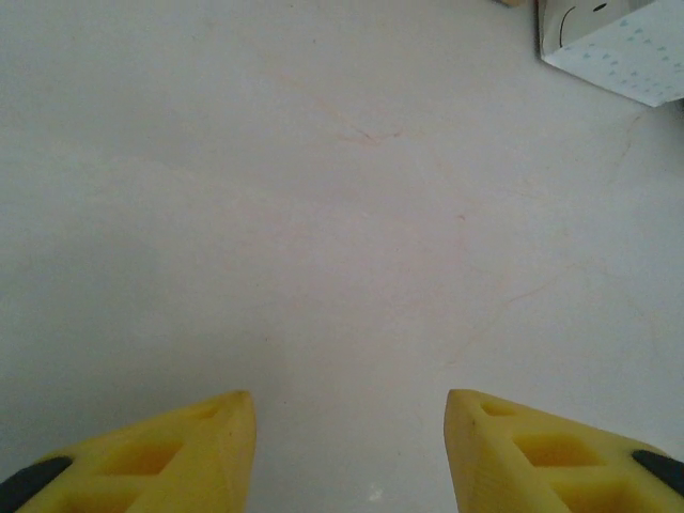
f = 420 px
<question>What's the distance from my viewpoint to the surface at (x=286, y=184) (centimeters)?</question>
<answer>around 13.1 centimeters</answer>
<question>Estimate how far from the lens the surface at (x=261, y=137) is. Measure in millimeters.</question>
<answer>around 128 millimeters</answer>
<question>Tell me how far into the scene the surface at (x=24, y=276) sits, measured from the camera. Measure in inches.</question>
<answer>around 3.8 inches</answer>
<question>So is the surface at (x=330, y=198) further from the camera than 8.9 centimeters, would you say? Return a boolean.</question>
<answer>true</answer>
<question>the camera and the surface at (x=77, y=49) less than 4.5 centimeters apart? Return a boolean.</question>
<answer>false</answer>
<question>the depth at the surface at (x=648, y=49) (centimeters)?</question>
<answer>around 18.5 centimeters</answer>
